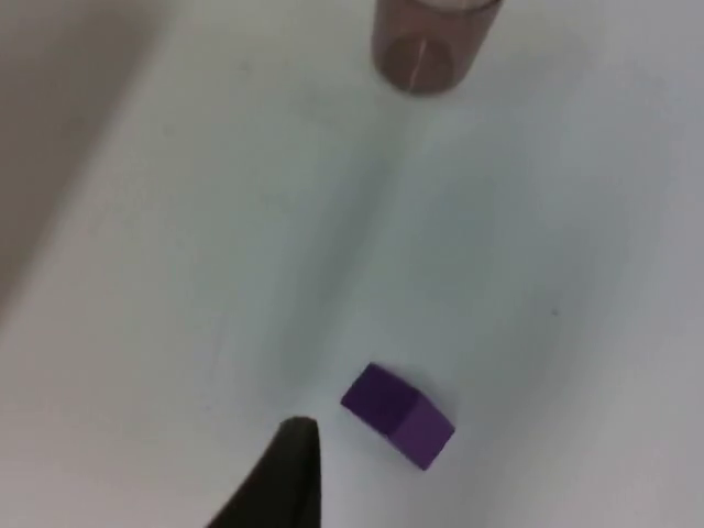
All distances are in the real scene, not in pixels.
The estimated distance from pixel (532,328) to pixel (693,44) is 23 centimetres.
The estimated distance from pixel (248,113) to pixel (572,216) is 20 centimetres.
The estimated distance from pixel (54,242) to pixel (451,191) is 23 centimetres.
Pixel (451,191) sits 40 centimetres from the camera.
The depth at pixel (532,328) is 38 centimetres.
Relative to the camera, pixel (54,242) sits at a depth of 37 centimetres.
Along the camera's viewing axis, pixel (248,113) is 41 centimetres out.
The distance from the camera to pixel (693,44) is 45 centimetres.
